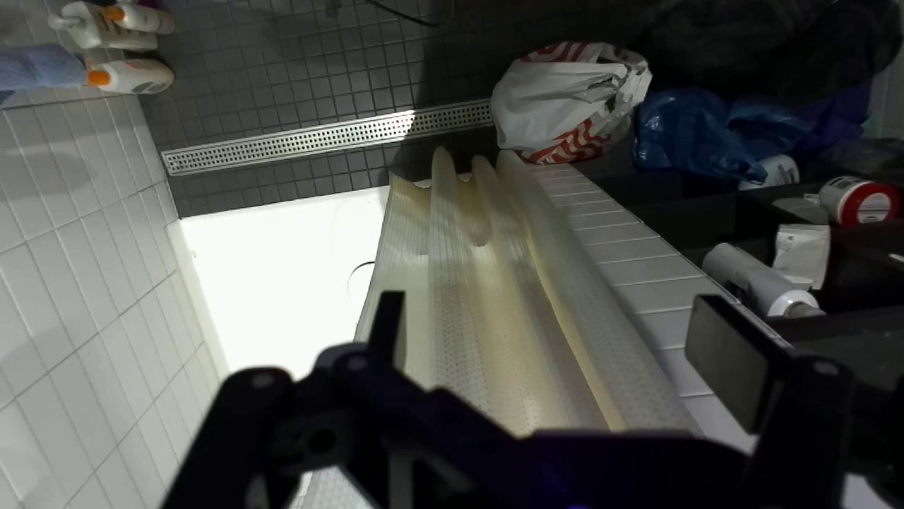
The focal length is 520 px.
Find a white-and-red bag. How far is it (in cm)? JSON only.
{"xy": [569, 90], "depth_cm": 121.8}
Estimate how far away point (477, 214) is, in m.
1.056
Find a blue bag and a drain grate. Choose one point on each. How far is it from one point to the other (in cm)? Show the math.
Blue bag: pixel (704, 136), depth ~ 125.0 cm
Drain grate: pixel (466, 115), depth ~ 144.0 cm
Difference across the image ~ 57.8 cm
Depth difference = 144.0 - 125.0 = 19.0 cm
Distance = sqrt(difference across the image**2 + depth difference**2) = sqrt(57.8**2 + 19.0**2) = 60.8 cm
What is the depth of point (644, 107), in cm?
139.7
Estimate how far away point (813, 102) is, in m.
1.384
